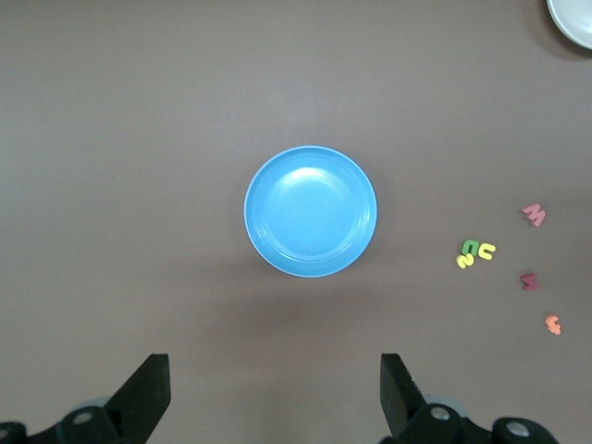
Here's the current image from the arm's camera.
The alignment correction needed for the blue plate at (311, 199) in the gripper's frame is 2.9 cm to the right and 6.9 cm up.
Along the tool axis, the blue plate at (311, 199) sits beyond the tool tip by 39.6 cm.
